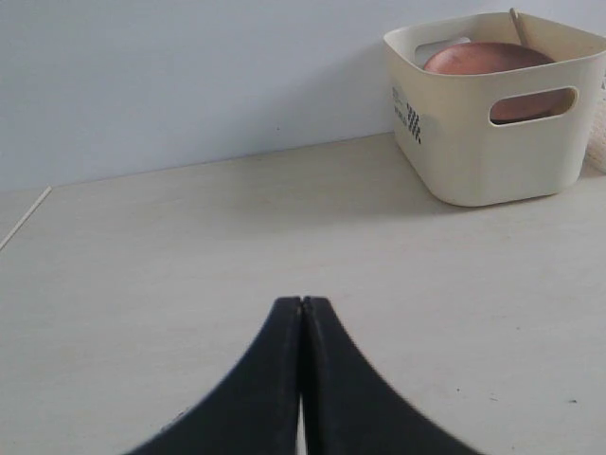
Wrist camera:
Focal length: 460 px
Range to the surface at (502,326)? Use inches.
13.6 in.
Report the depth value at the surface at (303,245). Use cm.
47.2 cm.
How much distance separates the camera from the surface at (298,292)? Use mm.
412 mm.
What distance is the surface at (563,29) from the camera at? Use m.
0.495 m.
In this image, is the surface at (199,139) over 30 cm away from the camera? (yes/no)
Yes.
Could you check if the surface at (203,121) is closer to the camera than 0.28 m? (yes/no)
No.
